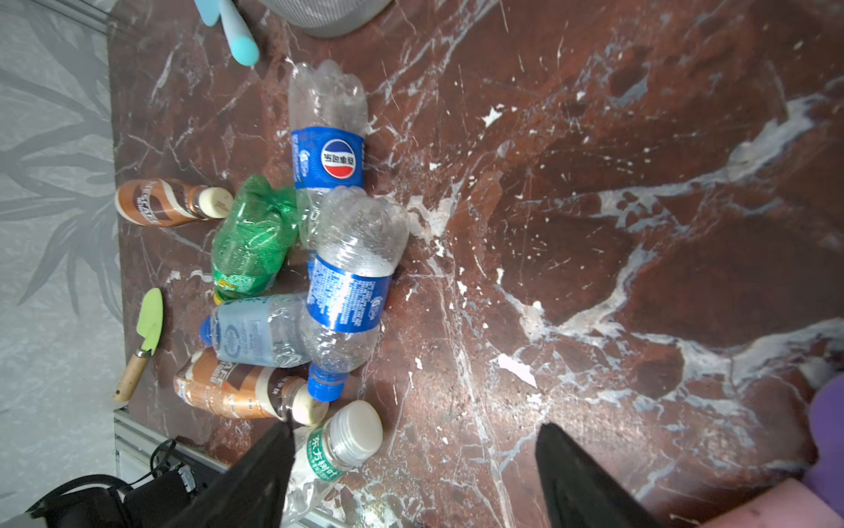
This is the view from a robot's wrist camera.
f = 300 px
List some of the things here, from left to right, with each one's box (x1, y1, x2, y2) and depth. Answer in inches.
green garden trowel: [113, 288, 164, 402], 18.7 in
brown bottle: [115, 179, 233, 227], 13.7 in
brown bottle: [173, 348, 328, 425], 11.3 in
clear plastic bottle: [200, 293, 309, 368], 9.6 in
green plastic bottle: [212, 175, 299, 302], 10.0 in
clear plastic bottle: [281, 400, 383, 527], 9.0 in
clear plastic bottle: [288, 59, 368, 251], 8.6 in
clear plastic bottle: [300, 187, 409, 402], 7.3 in

